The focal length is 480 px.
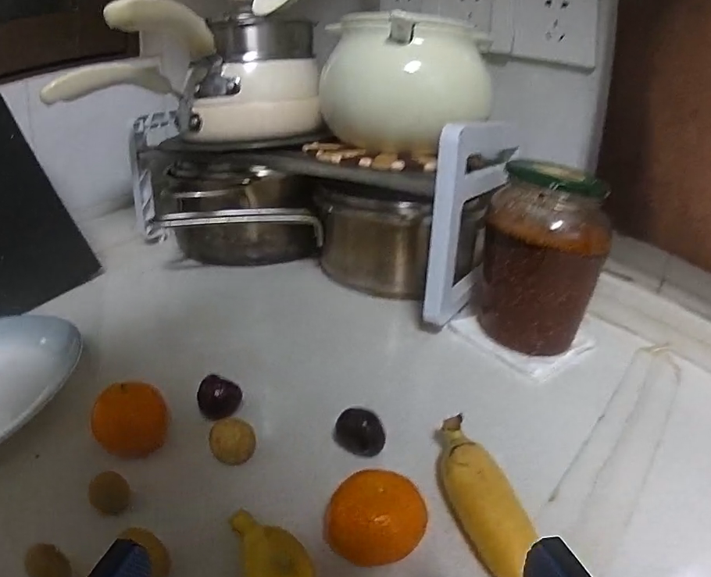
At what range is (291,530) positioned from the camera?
21.4 centimetres

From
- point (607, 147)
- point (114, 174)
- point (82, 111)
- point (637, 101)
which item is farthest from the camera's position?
point (114, 174)

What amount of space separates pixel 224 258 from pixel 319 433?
0.931 ft

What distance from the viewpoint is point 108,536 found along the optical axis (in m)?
0.199

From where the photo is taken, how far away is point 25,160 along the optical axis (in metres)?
0.383

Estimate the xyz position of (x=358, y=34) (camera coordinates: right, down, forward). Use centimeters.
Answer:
(0.4, -22.6, 38.2)

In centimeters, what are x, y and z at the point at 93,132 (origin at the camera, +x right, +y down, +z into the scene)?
(-32.2, -21.8, 53.0)

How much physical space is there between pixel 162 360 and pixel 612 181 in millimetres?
417

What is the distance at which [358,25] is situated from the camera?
37.9 cm

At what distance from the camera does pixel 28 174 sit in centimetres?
39.0

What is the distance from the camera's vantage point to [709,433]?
0.964 ft

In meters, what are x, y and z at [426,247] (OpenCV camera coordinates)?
(0.063, -0.037, 0.429)

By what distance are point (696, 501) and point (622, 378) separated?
13.6 centimetres

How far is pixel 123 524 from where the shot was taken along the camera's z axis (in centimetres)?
20.7

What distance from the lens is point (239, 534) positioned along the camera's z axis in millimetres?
209

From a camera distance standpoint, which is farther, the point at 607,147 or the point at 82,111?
the point at 82,111

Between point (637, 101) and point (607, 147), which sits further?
point (607, 147)

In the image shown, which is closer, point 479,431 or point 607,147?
point 479,431

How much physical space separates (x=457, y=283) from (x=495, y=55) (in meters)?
0.268

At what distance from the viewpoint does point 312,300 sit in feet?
1.465

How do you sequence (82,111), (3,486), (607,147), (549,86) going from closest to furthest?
(3,486)
(607,147)
(549,86)
(82,111)

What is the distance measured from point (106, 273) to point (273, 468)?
36.9cm

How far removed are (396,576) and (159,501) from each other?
5.18 inches
